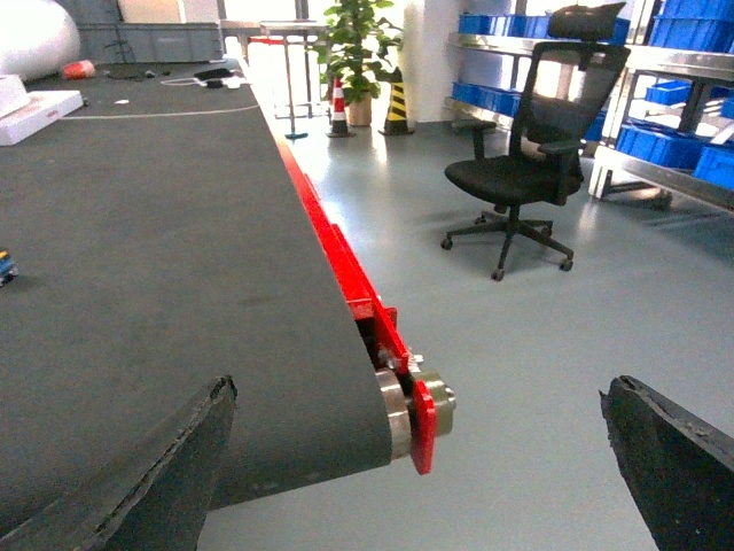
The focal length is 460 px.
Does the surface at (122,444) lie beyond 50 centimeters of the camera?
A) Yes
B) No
B)
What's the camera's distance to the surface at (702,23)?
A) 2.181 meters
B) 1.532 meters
A)
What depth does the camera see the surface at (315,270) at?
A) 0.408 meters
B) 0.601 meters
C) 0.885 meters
B)
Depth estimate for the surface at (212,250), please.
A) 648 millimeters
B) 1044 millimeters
A)
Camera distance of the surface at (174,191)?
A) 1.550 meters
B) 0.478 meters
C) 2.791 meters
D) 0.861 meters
D)
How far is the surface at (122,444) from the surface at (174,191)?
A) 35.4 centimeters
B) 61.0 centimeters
B)
